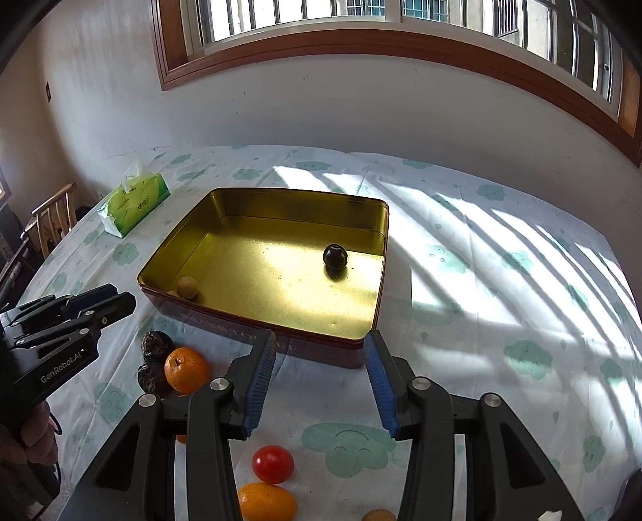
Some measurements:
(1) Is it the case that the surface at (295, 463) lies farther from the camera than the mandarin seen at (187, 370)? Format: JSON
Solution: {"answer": false}
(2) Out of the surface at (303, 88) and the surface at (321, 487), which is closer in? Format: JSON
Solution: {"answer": "surface at (321, 487)"}
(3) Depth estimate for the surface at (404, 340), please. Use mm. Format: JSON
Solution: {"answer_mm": 210}
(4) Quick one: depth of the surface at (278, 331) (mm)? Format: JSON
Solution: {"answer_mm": 173}
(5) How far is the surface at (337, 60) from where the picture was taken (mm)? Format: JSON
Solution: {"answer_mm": 455}
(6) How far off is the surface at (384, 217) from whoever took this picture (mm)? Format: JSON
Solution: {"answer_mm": 272}
